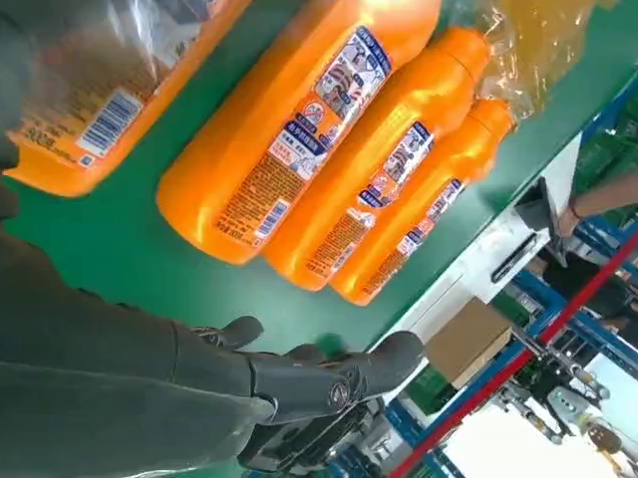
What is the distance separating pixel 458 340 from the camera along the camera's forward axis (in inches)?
43.84

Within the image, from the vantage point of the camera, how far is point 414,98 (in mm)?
350

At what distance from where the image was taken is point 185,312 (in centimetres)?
41.6

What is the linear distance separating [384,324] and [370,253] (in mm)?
412

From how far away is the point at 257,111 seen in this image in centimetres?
26.4

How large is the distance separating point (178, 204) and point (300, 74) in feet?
0.367

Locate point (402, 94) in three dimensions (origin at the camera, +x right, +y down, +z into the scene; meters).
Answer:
(0.067, -0.117, 0.349)

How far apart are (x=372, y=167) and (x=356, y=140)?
26 millimetres

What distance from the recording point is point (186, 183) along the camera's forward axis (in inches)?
10.79

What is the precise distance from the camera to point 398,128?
35.4cm

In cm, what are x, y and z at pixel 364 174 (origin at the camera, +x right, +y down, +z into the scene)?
(3.7, -5.3, 35.7)

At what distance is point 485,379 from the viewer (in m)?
2.243

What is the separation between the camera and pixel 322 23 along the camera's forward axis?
261 millimetres

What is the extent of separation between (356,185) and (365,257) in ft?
0.384

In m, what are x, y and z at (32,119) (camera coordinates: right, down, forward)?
(-0.114, -0.048, 0.169)

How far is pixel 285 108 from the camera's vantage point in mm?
264
